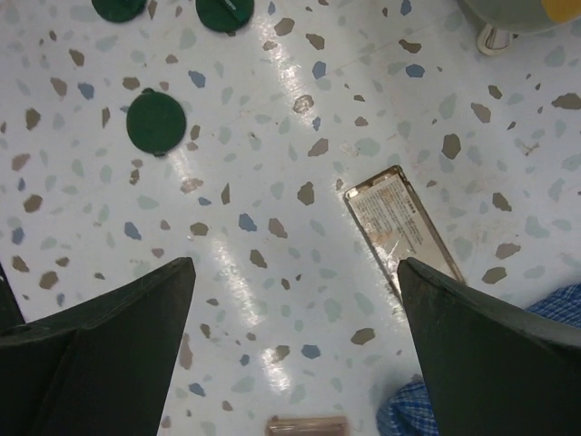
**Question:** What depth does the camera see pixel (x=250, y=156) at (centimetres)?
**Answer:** ~30.9cm

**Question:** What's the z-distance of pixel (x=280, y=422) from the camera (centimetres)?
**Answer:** ~29.9cm

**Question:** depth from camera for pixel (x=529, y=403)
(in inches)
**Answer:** ~2.6in

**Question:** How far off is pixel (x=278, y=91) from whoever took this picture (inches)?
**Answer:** ~12.2in

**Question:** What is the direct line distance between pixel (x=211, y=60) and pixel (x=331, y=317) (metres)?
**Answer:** ~0.247m

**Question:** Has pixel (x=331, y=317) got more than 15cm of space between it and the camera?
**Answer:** yep

